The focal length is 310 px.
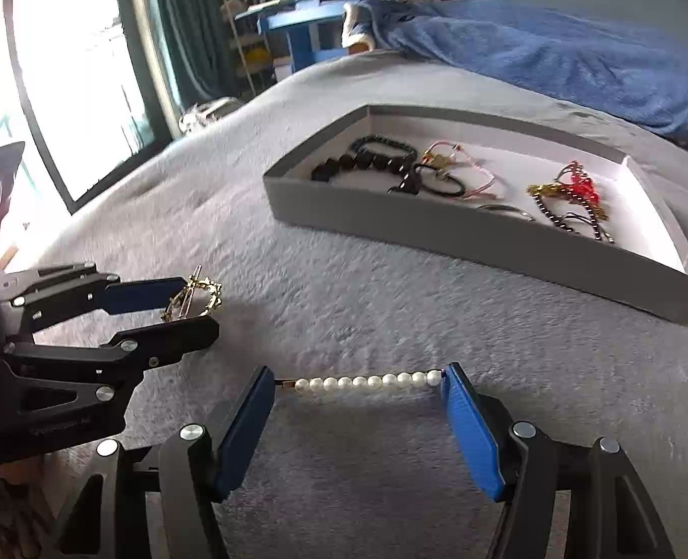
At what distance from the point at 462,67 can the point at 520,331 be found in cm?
94.2

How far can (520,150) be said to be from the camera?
0.852 feet

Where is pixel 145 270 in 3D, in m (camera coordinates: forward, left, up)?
(0.202, 0.152, 0.009)

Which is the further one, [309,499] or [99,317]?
[99,317]

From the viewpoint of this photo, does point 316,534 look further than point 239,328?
No

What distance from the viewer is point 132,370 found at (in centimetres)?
9.9

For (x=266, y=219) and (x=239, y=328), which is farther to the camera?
(x=266, y=219)

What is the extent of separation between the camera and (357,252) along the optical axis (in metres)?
0.184

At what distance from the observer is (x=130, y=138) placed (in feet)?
4.967

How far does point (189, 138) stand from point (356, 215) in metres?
0.389

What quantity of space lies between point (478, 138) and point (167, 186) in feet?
1.120

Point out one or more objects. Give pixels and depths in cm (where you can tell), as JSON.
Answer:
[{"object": "pink cord bracelet", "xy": [464, 170]}, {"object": "grey blanket", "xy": [410, 316], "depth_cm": 14.7}, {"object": "pearl hair clip", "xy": [366, 382], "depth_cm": 11.7}, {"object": "shallow grey tray", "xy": [460, 235], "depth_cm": 15.7}]

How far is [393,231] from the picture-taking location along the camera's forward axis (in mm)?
176

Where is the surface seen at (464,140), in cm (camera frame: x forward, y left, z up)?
(28.3, -12.4, 14.6)

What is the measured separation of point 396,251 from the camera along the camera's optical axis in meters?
0.180

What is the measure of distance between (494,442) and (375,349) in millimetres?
76

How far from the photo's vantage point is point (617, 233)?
0.169 m

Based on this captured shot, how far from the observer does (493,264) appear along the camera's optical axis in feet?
0.524
